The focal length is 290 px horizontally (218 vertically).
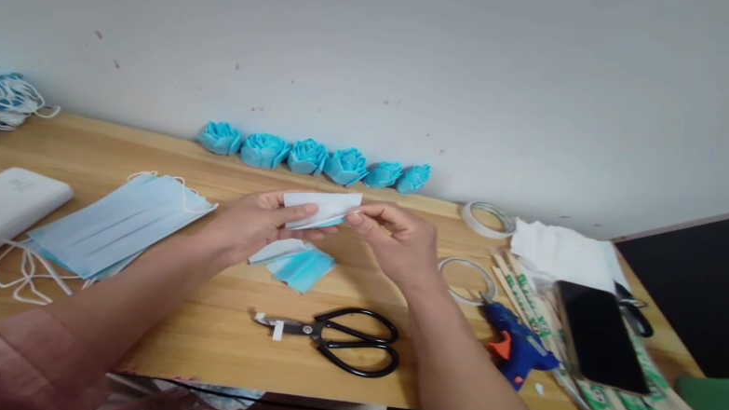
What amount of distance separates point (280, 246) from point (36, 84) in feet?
1.47

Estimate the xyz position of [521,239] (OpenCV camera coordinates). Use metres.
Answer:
(0.242, 0.081, 0.552)

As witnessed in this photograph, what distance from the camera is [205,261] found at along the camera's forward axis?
0.689ft

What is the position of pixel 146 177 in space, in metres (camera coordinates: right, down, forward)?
(-0.267, -0.050, 0.320)

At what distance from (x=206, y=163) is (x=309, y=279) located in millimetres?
263

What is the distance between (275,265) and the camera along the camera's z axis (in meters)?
0.31

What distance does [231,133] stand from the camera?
1.327ft

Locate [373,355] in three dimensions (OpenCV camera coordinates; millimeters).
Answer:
(13, 206, 288)

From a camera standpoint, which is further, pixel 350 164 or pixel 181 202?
pixel 350 164

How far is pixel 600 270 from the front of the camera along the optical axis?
55.6cm

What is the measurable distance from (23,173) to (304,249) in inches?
12.41

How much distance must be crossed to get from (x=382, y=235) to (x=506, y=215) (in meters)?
0.38

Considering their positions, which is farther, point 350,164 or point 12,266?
point 350,164

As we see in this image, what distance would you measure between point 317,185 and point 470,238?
265mm

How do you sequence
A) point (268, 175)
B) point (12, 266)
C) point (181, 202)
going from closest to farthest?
point (12, 266), point (181, 202), point (268, 175)

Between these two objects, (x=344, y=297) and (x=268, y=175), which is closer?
(x=344, y=297)

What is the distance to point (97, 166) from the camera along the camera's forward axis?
0.31 metres

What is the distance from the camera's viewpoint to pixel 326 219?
11.37 inches

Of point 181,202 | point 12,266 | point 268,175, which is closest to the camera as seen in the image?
point 12,266

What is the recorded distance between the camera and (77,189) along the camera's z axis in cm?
26.9

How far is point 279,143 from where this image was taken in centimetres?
44.0

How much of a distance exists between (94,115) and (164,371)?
45.4 centimetres

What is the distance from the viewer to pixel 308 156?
0.43 metres
